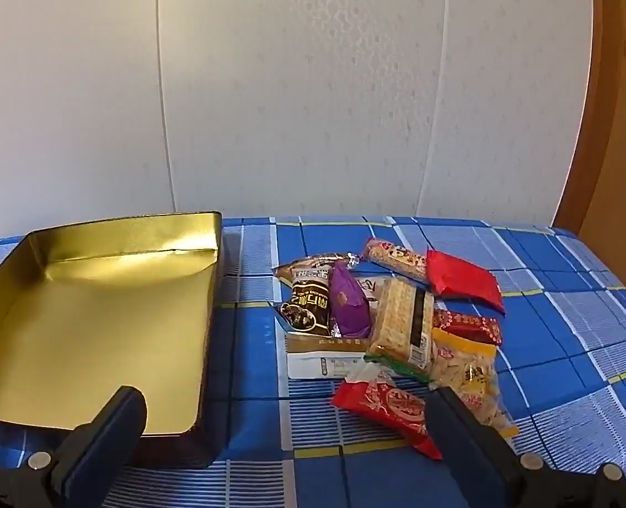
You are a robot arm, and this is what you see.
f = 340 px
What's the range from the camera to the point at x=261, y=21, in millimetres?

~367 millimetres

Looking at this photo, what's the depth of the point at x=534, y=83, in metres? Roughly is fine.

~0.45 metres

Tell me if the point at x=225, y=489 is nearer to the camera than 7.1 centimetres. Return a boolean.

false

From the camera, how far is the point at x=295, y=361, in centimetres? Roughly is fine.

~25 centimetres

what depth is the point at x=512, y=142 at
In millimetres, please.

~511 millimetres

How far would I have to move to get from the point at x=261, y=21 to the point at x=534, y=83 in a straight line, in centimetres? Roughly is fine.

~46 centimetres

